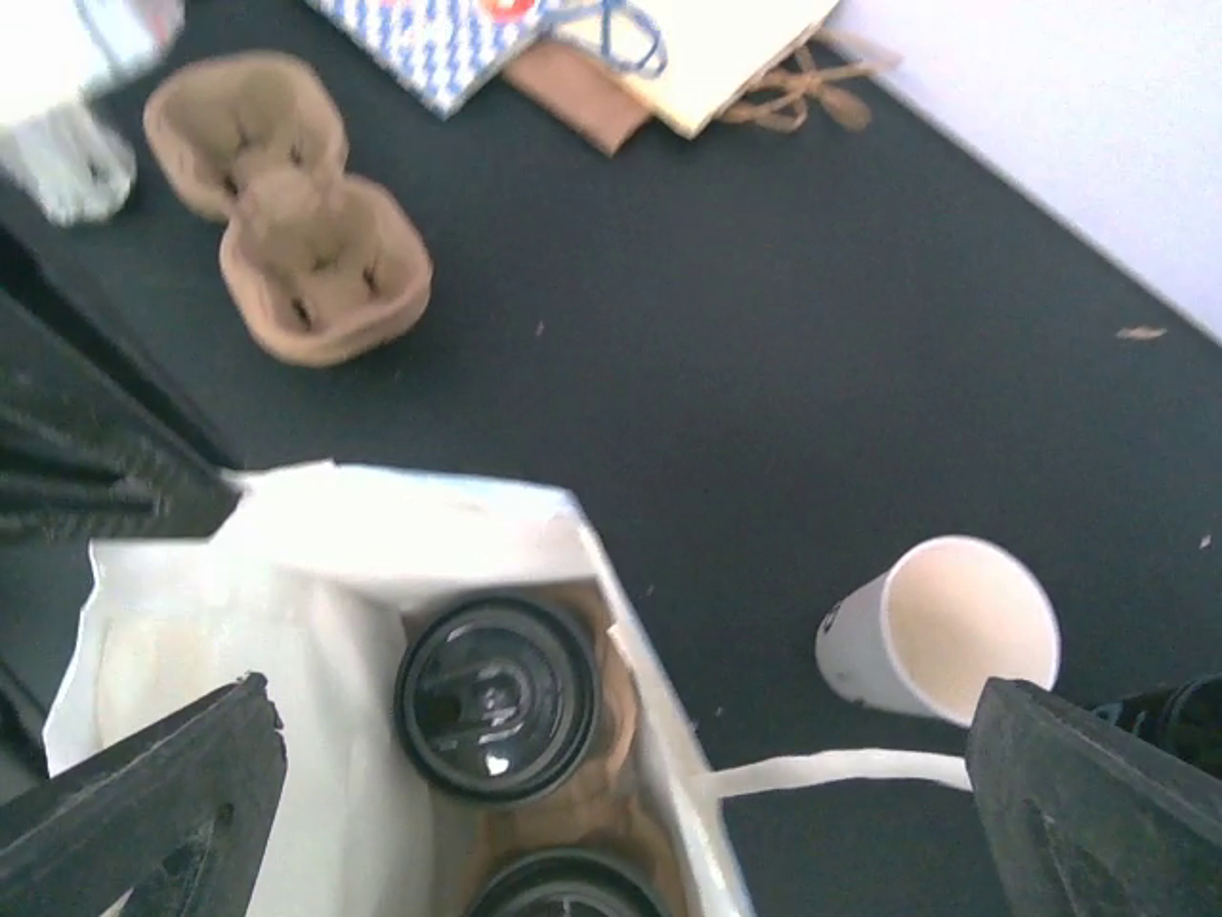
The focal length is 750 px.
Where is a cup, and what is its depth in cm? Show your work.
Pixel: (957, 616)
Endpoints: (833, 688), (1041, 588)
Size in pixels = sqrt((1041 - 833)^2 + (688 - 588)^2) = 231 px
Real size: about 12.4 cm
Depth = focal length * real size / size in pixels = 750 * 12.4 / 231 = 40.3 cm
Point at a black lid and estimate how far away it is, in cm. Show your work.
Pixel: (499, 692)
Endpoints: (498, 597), (498, 803)
Size in pixels = 803 - 597 = 206 px
Real size: about 8.4 cm
Depth = focal length * real size / size in pixels = 750 * 8.4 / 206 = 30.6 cm
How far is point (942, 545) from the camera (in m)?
0.362
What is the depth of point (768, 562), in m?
0.461
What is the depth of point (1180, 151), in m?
0.522
